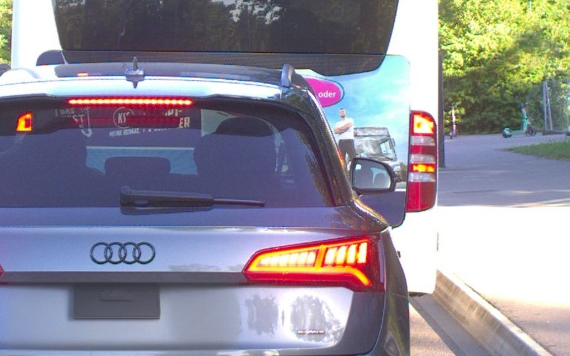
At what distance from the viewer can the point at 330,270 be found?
6.65 m

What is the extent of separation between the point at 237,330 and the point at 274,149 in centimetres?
61

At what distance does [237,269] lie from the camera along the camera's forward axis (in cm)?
657

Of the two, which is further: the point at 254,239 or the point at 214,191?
the point at 214,191

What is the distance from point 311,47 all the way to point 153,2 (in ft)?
3.11

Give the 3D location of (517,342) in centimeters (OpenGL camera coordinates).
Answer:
(138, -97, -1278)

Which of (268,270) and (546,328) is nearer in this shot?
(268,270)

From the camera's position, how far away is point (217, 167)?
679cm

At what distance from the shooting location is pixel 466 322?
1493 cm

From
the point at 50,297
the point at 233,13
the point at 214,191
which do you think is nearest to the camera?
the point at 50,297

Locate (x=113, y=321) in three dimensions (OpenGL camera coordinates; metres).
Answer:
(-0.53, -0.44, -6.56)

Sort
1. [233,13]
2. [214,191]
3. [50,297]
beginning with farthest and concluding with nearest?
[233,13] → [214,191] → [50,297]

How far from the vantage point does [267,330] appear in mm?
6592

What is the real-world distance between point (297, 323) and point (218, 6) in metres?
5.91

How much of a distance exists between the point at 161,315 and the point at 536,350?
18.4 feet

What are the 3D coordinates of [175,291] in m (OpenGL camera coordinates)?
(-0.34, -0.35, -6.57)

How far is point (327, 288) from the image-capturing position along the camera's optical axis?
21.8 feet

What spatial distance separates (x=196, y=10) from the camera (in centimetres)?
1225

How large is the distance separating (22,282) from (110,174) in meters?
0.44

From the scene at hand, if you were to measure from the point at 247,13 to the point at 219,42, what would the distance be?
0.77 feet

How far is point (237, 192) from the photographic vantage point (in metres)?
6.62

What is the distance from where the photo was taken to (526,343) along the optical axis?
12.4m

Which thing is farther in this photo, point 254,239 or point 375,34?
point 375,34
